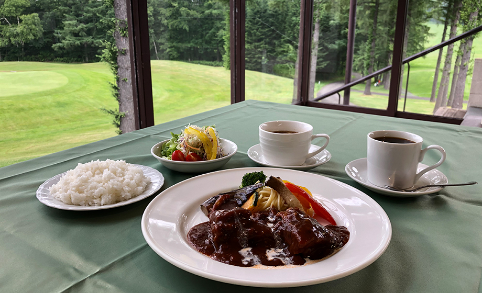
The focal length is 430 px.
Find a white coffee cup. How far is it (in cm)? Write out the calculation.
Pixel: (397, 158)
Edges: (367, 158), (444, 158)
Size in the image = 444 - 367 = 77 px
Real size ~ 10.9 cm
Distance from the camera = focal length * real size / size in the image = 430 * 10.9 / 77 = 60.9 cm
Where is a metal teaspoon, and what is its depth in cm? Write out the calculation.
Pixel: (429, 186)
Edges: (385, 187), (476, 183)
Size in the image = sqrt((476 - 385)**2 + (187 - 183)**2) = 91 px
Real size ~ 12.4 cm
Distance from the camera = focal length * real size / size in the image = 430 * 12.4 / 91 = 58.6 cm
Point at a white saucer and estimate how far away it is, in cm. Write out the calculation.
Pixel: (425, 179)
Edges: (344, 171), (447, 182)
Size in the image = sqrt((447 - 344)**2 + (182 - 171)**2) = 104 px
Real size ~ 15.6 cm
Distance from the camera = focal length * real size / size in the image = 430 * 15.6 / 104 = 64.5 cm
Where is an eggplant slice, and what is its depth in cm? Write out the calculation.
Pixel: (233, 195)
Edges: (200, 207), (283, 184)
Size in the image = sqrt((283 - 200)**2 + (207 - 184)**2) = 86 px
Real size ~ 10.8 cm
Distance from the camera = focal length * real size / size in the image = 430 * 10.8 / 86 = 54.0 cm
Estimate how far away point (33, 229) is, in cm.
50.7
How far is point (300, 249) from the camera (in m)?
0.431
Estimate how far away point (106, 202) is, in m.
0.540
